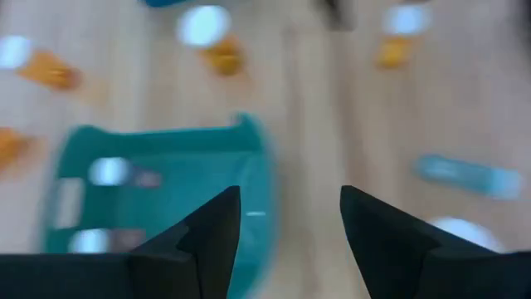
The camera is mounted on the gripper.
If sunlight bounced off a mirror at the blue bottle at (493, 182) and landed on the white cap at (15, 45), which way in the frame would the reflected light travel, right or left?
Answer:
Left
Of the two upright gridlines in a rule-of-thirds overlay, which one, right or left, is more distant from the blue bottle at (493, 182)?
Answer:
Left
